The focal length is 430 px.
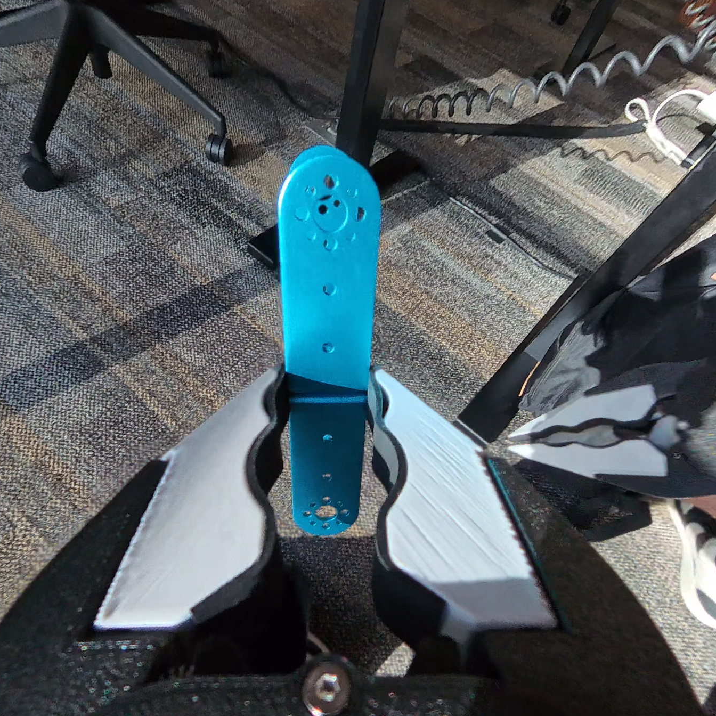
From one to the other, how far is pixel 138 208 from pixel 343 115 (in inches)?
18.64

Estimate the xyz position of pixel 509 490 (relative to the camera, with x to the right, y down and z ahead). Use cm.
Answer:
(3.0, 2.8, 8.5)

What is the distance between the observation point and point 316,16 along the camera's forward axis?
64.80 inches

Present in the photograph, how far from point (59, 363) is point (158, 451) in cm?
24.2

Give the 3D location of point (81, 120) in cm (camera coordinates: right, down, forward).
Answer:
(-67.9, -56.1, 108.3)

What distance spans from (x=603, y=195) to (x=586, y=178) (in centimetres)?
7.9

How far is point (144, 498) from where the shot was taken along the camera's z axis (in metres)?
0.078

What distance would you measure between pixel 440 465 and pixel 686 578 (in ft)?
2.986

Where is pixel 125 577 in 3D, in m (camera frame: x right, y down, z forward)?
(-0.037, 0.035, 0.062)

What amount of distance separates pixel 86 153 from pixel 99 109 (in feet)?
0.571

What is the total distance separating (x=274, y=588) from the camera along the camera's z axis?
0.069 meters

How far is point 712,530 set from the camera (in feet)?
2.405

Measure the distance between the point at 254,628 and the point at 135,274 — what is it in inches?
36.16

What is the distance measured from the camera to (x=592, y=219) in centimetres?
129.3

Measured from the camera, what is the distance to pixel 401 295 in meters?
0.977

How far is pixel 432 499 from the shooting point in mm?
82

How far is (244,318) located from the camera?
848 millimetres

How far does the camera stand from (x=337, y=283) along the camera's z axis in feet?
0.391
